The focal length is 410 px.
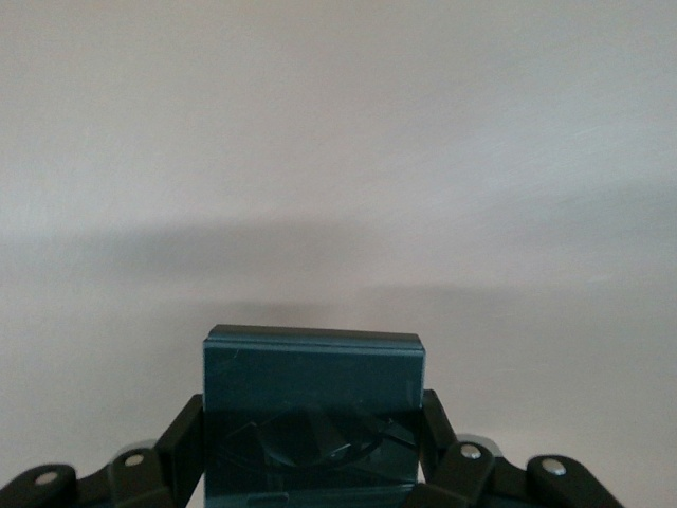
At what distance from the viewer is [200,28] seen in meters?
0.223

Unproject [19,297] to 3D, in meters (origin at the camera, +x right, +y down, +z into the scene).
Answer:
(-0.195, 0.026, 0.246)

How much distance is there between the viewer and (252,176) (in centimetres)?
23.1

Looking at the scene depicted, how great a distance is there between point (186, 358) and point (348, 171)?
146 millimetres

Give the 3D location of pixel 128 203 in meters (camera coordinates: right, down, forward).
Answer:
(-0.123, -0.030, 0.236)

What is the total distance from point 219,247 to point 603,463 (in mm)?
259

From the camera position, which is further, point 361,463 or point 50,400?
point 50,400

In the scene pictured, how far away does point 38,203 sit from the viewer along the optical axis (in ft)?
0.784

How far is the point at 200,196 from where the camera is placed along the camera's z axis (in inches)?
9.20

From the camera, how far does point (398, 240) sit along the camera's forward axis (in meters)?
0.231

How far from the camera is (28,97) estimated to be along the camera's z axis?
23.2 cm

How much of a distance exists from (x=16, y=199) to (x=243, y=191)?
0.137 m

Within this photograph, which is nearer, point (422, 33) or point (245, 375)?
point (245, 375)

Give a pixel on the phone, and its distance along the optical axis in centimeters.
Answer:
[313,406], 13.4 centimeters

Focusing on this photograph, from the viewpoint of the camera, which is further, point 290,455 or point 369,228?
point 369,228

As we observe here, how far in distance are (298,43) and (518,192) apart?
145 mm

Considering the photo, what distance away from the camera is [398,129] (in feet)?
0.735

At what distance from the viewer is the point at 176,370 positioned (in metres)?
0.246
